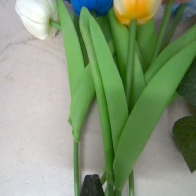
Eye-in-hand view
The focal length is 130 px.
Q: Tell me whether the white tulip at x=36, y=16 sits left of the fingers. Answer yes or no.
A: yes
Q: Along the approach vector, what's the offset from the TCP to the white tulip at x=36, y=16?
A: 3.0 inches along the approach axis.
Q: As the gripper's camera sees it, which way, up or down, to aim at the white tulip at x=36, y=16?
A: Up, in the image.
